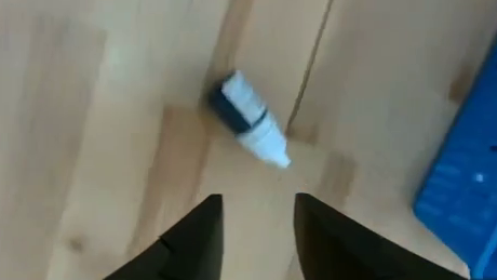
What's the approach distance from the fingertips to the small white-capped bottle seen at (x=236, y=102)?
About 4.4cm
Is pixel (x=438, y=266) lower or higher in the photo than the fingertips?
Lower
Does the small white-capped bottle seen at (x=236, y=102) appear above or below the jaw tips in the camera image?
Above
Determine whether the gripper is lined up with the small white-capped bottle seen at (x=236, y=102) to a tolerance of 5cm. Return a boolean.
True
